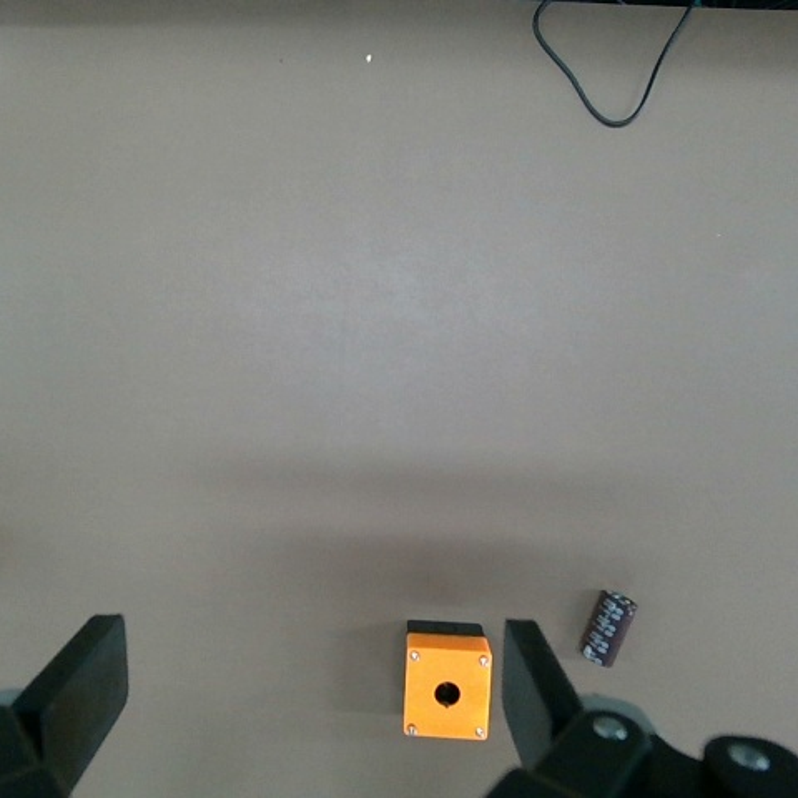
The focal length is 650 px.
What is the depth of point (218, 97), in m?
0.585
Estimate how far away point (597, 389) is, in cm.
58.2
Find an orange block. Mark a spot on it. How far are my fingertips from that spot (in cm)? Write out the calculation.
Where the fingertips would meet: pixel (320, 635), depth: about 16.4 cm
Orange block: pixel (449, 665), depth: about 54.3 cm
Ahead = object depth - fingertip depth = 54.3 - 16.4 = 37.9 cm
Right of the fingertips: about 8.4 cm
Down from the fingertips: about 16.4 cm
Total distance = sqrt(ahead^2 + right^2 + down^2) = sqrt(37.9^2 + 8.4^2 + 16.4^2) = 42.1 cm
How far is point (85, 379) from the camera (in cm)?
61.1
